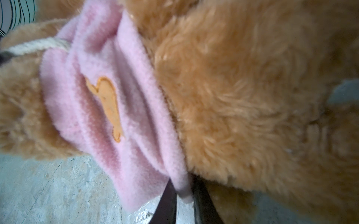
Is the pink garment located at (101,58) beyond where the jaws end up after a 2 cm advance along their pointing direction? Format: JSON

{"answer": false}

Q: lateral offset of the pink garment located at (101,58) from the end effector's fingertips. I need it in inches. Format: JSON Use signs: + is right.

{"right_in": -1.7}

